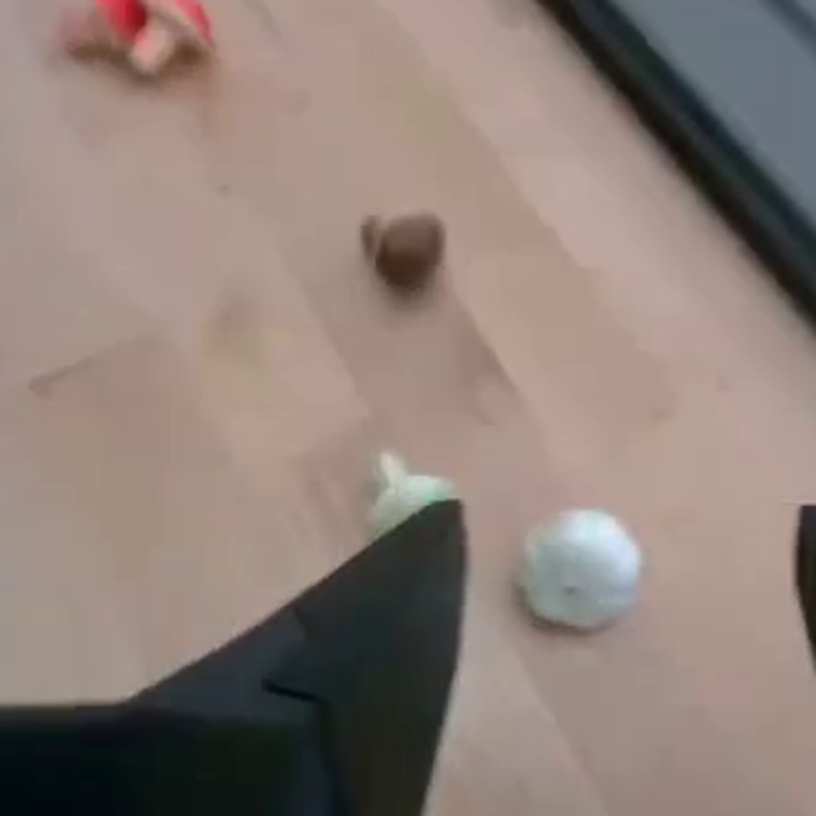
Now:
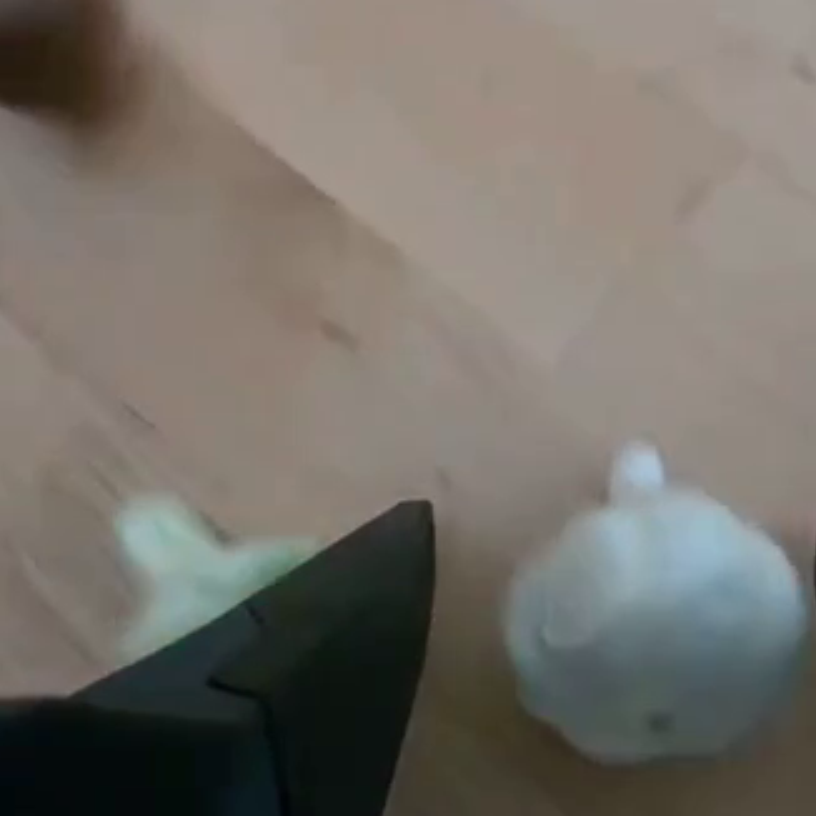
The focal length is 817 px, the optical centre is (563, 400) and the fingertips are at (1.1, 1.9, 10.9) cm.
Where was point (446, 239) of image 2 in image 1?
[543, 396]
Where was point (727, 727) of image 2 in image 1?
[596, 611]
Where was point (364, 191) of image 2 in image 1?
[515, 365]
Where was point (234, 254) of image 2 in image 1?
[450, 372]
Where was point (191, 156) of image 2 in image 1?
[444, 328]
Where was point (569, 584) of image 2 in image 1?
[554, 528]
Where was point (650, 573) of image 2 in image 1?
[586, 531]
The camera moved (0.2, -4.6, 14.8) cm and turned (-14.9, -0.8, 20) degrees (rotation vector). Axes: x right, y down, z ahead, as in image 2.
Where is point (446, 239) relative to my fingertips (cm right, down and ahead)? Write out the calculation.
Same point in image 1: (543, 396)
Lens distortion: small
Without the rotation = (543, 396) rotated by (14.9, 0.8, -20) degrees = (516, 188)
Parallax in x = 516 - 446 = 70 px
Pixels from centre = 516 - 563 = -47 px
Depth = (focal length * move right - pixels from centre * move ahead) / parallax = (817 * 0.2 - (-47) * 14.8) / 70 = (163.4 - (-695.6)) / 70 = 859 / 70 = 12.3 cm
Right of the camera = (x - centre x) * depth / focal length = (446 - 563) * 12.3 / 817 = -1.8 cm
Down from the camera = (y - centre y) * depth / focal length = (239 - 400) * 12.3 / 817 = -2.4 cm
From the fingertips = (right, down, depth) - fingertips = (-1.8, -2.4, 12.3) - (1.1, 1.9, 10.9) = (-2.9, -4.3, 1.4) cm
Between the fingers? no
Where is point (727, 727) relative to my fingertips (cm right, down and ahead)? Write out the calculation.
Same point in image 1: (596, 611)
Lens distortion: small
Without the rotation = (596, 611) rotated by (14.9, 0.8, -20) degrees = (638, 373)
Parallax in y = 373 - 727 = -354 px
Pixels from centre = 373 - 400 = -27 px
Depth = (focal length * move down - pixels from centre * move ahead) / parallax = (817 * (-4.6) - (-27) * 14.8) / (-354) = (-3758.2 - (-399.6)) / (-354) = -3358.6 / (-354) = 9.5 cm
Right of the camera = (x - centre x) * depth / focal length = (727 - 563) * 9.5 / 817 = 1.9 cm
Down from the camera = (y - centre y) * depth / focal length = (727 - 400) * 9.5 / 817 = 3.8 cm
From the fingertips = (right, down, depth) - fingertips = (1.9, 3.8, 9.5) - (1.1, 1.9, 10.9) = (0.8, 1.9, -1.4) cm
Between the fingers? maybe
